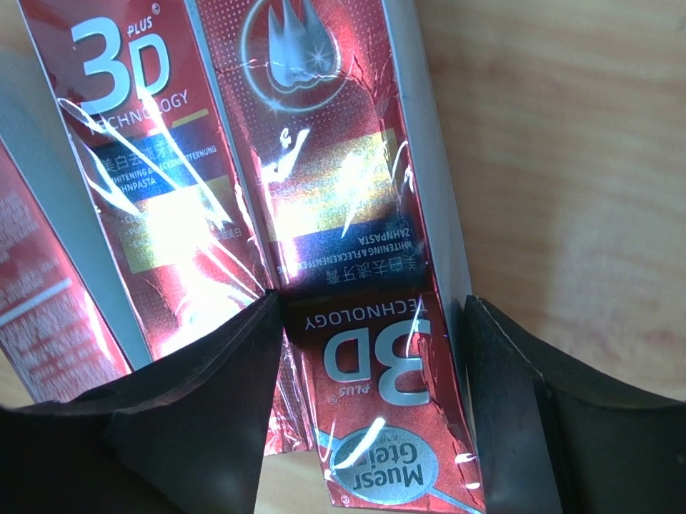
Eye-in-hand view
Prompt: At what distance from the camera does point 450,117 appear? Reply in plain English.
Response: The depth is 15.9 centimeters.

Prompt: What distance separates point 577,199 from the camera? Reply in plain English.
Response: 15.2 centimeters from the camera.

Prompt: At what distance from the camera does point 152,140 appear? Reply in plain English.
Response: Depth: 14.2 centimeters.

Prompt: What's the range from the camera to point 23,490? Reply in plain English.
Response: 4.6 centimeters, roughly.

